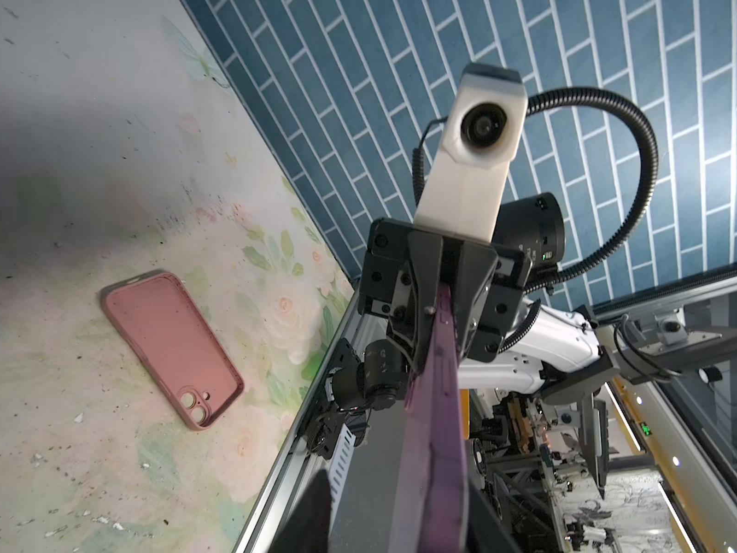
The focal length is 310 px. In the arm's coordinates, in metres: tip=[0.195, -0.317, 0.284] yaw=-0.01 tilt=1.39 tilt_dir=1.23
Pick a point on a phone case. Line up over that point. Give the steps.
Phone case: pixel (149, 308)
Where the gripper would land: (9, 548)
Gap right in the picture: about -0.004 m
Gap up in the picture: about 0.180 m
Picture right, in the arm's axes = (cos(yaw), sin(yaw)) = (cos(-0.01), sin(-0.01)) = (1.000, -0.010)
Picture up, in the arm's axes = (-sin(yaw), cos(yaw)) = (0.010, 1.000)
Move = gap right * picture right + gap up * picture up = -0.004 * (1.000, -0.010) + 0.180 * (0.010, 1.000) = (-0.002, 0.180) m
Target = tip + move = (0.195, -0.317) + (-0.002, 0.180) = (0.193, -0.137) m
Distance to move = sqrt((-0.002)^2 + 0.180^2) = 0.180 m
Lined up already (within 0.02 m)? 0.180 >= 0.02, so no
